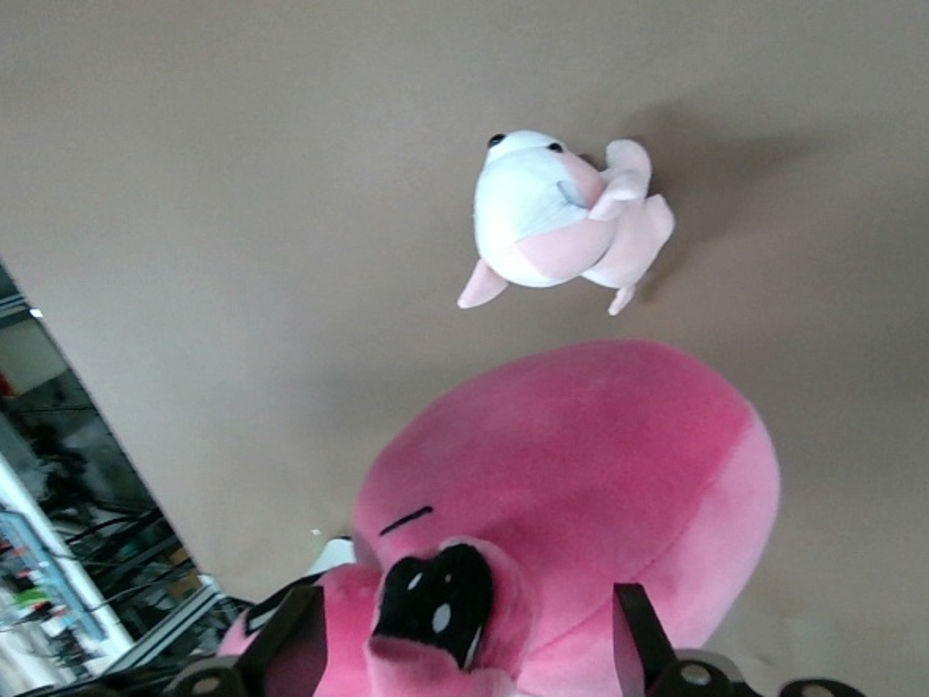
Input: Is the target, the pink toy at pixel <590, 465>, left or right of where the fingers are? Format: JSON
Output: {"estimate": "right"}
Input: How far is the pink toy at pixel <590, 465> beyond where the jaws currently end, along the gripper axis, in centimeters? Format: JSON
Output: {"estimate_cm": 1.9}
